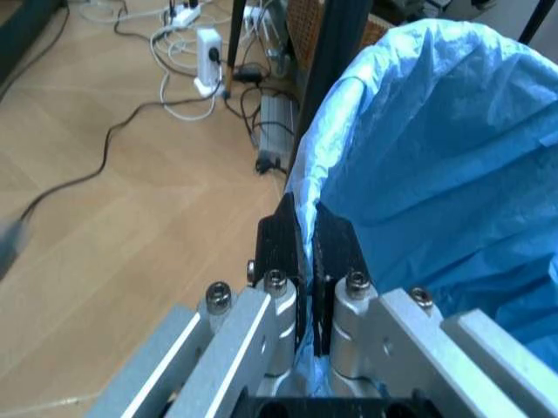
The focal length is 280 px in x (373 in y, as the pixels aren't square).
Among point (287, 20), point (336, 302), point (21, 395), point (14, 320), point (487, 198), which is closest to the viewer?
point (336, 302)

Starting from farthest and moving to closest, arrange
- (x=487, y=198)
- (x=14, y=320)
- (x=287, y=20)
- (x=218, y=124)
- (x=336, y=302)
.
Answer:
(x=287, y=20)
(x=218, y=124)
(x=14, y=320)
(x=487, y=198)
(x=336, y=302)

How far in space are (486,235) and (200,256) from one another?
0.564 metres

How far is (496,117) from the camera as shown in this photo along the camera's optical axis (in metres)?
0.179

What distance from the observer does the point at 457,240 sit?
0.229m

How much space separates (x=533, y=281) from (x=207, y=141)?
838mm

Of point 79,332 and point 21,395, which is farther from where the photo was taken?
point 79,332

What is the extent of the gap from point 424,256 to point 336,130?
0.168 metres

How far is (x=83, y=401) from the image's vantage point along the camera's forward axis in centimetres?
46.6

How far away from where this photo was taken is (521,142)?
18.2cm

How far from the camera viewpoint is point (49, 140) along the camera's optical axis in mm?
787

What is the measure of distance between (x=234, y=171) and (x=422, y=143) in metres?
0.691

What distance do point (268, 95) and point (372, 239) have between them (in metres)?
0.962

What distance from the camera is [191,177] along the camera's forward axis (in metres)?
0.801

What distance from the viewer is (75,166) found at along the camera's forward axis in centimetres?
74.8

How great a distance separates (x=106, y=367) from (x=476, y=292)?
0.562 m

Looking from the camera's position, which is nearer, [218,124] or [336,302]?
[336,302]

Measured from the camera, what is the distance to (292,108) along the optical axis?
1011 mm

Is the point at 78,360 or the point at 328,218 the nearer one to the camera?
the point at 328,218

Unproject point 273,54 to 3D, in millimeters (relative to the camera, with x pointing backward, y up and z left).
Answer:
(-1178, 488, 22)

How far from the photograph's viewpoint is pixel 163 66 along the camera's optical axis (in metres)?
1.122

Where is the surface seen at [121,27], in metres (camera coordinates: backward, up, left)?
(-1.252, 0.613, 0.704)

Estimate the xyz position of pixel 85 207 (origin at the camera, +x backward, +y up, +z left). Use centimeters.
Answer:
(-68.0, 0.4, 46.9)
